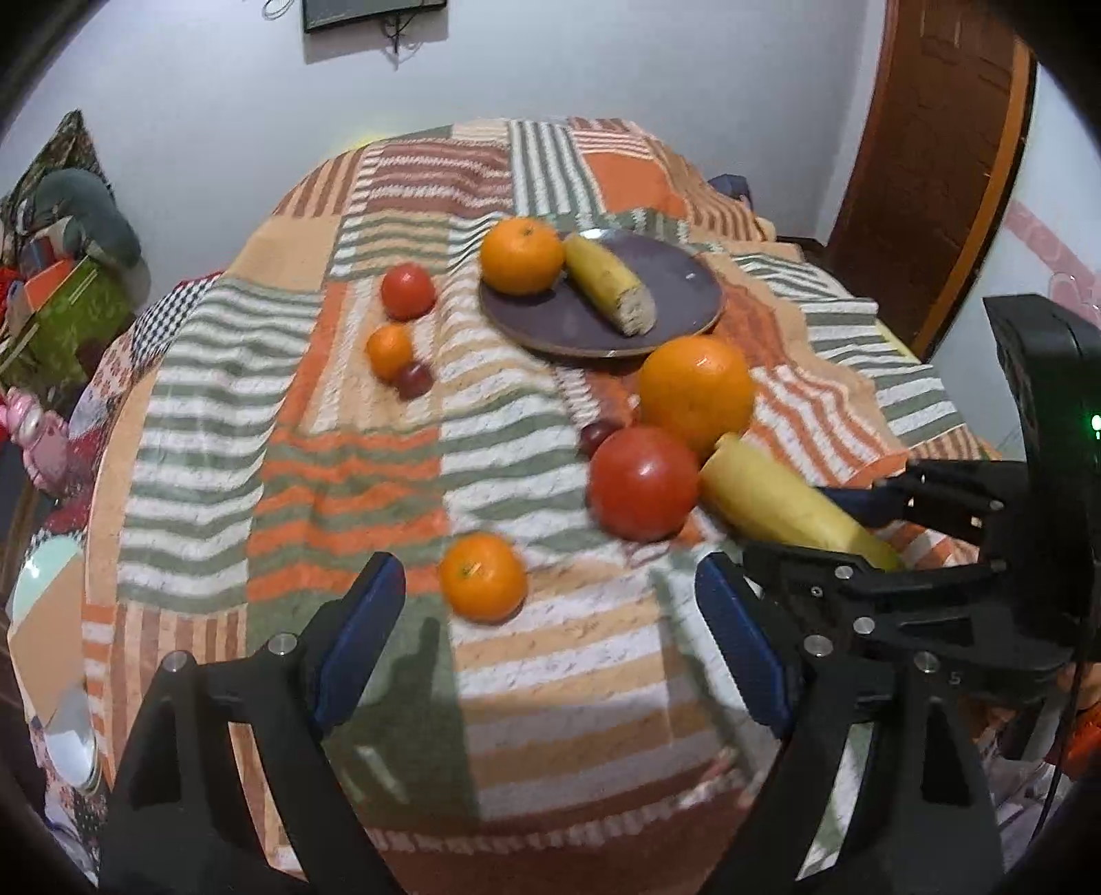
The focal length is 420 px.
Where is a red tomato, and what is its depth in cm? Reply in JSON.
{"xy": [644, 489], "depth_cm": 16.5}
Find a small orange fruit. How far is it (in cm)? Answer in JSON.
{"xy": [521, 250], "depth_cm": 29.1}
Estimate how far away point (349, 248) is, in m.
0.359
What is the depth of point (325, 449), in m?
0.223
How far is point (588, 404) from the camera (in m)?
0.246
